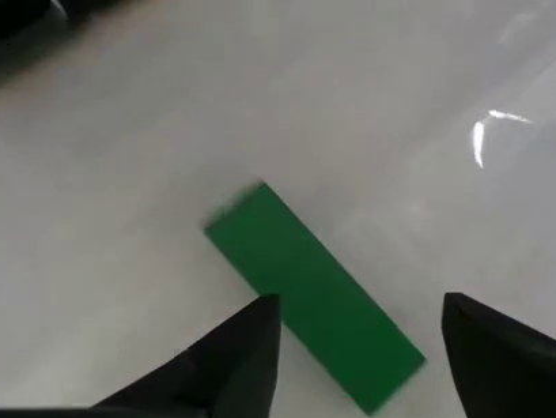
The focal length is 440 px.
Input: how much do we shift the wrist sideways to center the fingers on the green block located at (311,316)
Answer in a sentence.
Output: The lateral offset of the green block located at (311,316) from the gripper fingertips is 0.016 m to the left.
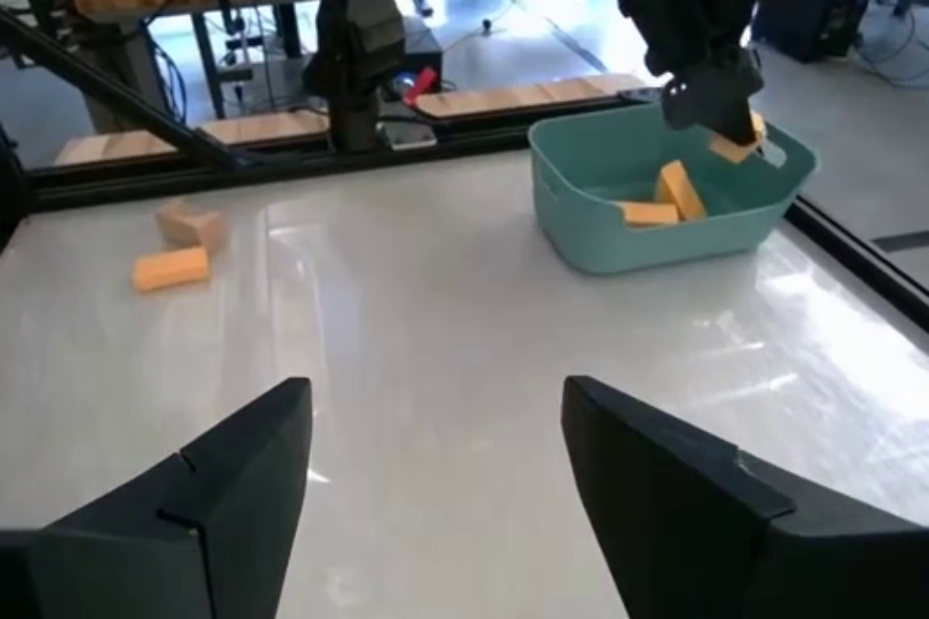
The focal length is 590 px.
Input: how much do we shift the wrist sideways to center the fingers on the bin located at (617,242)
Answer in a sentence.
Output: The lateral offset of the bin located at (617,242) from the gripper fingertips is 0.158 m to the right.
